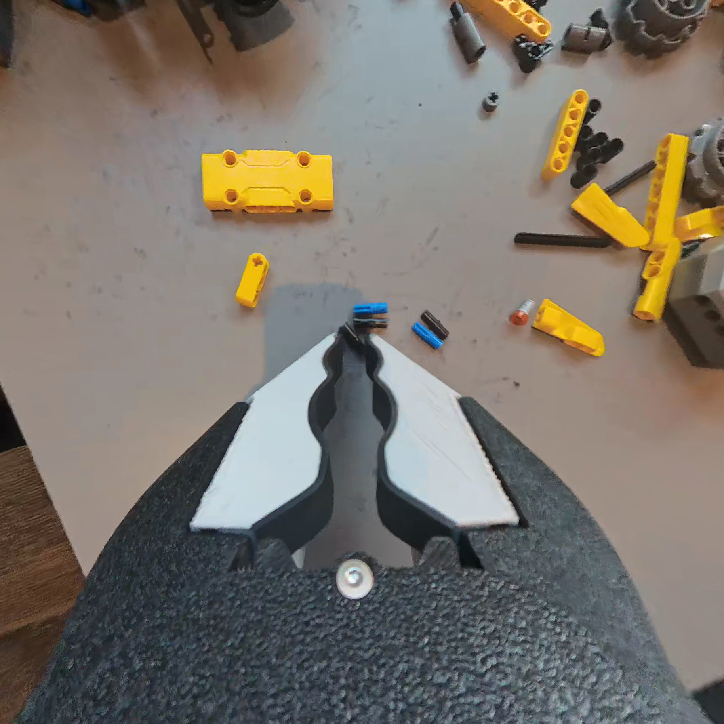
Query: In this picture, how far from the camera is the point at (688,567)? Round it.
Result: The point at (688,567) sits about 17 cm away.
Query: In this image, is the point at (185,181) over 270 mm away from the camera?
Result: No
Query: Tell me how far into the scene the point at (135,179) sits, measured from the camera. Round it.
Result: 15 cm from the camera.
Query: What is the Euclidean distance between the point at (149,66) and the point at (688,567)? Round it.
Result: ~36 cm
